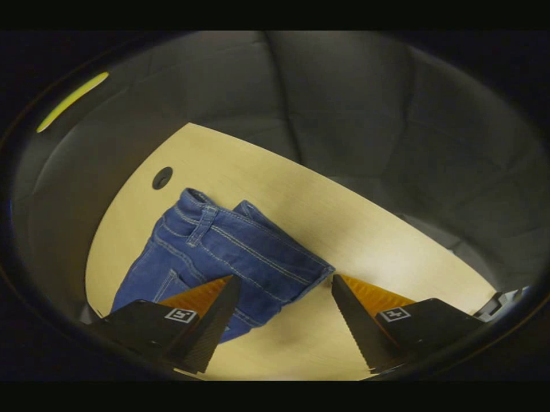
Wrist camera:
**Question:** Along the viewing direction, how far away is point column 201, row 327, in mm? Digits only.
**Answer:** 59

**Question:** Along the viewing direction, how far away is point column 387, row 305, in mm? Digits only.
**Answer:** 72

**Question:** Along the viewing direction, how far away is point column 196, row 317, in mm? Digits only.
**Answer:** 66

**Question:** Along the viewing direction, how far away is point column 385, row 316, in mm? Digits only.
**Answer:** 57

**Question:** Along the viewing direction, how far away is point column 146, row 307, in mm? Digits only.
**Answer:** 58

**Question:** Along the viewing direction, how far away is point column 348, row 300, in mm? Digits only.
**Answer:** 98

